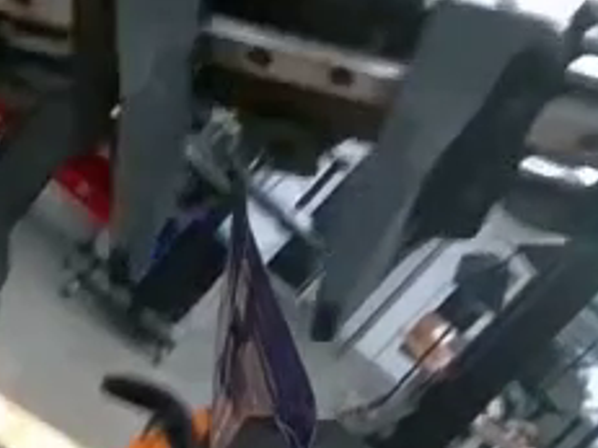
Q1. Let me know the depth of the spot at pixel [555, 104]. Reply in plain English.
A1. Roughly 20 centimetres from the viewpoint.

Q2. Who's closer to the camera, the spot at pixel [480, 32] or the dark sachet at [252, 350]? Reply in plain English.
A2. Going with the dark sachet at [252, 350].

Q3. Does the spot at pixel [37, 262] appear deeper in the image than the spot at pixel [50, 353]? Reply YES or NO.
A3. YES

